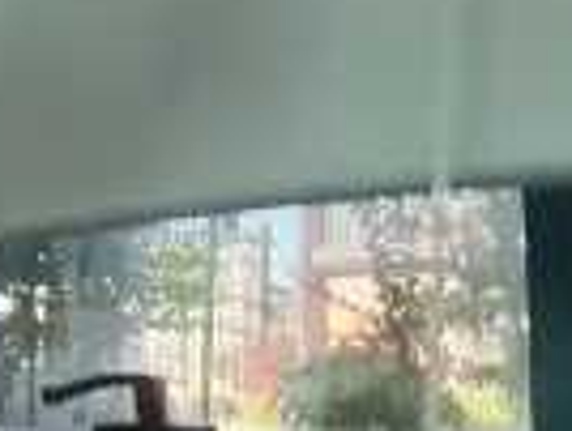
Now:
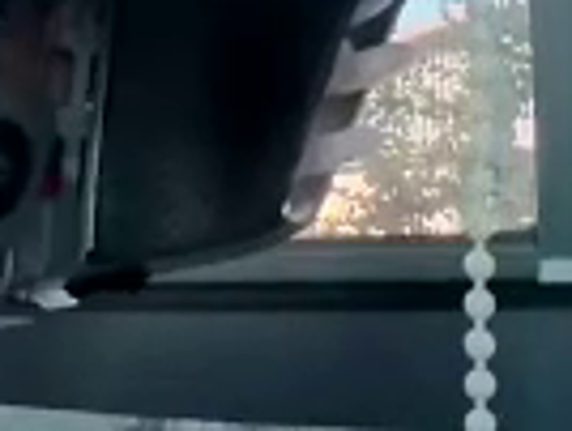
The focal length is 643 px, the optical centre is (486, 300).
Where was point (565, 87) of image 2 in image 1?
[559, 350]
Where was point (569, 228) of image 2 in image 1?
out of view
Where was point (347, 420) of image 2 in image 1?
out of view
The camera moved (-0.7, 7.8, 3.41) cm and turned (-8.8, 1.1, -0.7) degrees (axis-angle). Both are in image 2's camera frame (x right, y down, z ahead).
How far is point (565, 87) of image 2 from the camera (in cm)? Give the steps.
Same point in image 1: (559, 350)
Lens distortion: too large to triangulate
Estimated depth ≈ 28.5 cm
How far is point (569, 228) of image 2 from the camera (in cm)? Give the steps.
Same point in image 1: out of view, so can't triangulate
Estimated depth ≈ 28.4 cm
